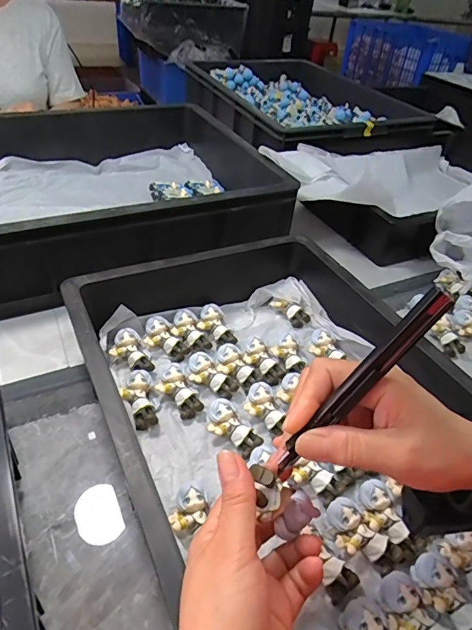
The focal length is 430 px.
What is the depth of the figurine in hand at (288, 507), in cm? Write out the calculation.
Edges: (249, 468), (303, 528)
Real span ≈ 5.1 cm
Span in pixels = sqrt((303 - 249)^2 + (528 - 468)^2) = 81 px
Distance = focal length * real span / span in pixels = 430 * 5.1 / 81 = 27.1 cm
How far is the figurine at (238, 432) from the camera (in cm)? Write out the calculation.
Edges: (209, 406), (253, 450)
Real span ≈ 6.2 cm
Span in pixels = sqrt((253 - 209)^2 + (450 - 406)^2) = 62 px
Distance = focal length * real span / span in pixels = 430 * 6.2 / 62 = 43.0 cm
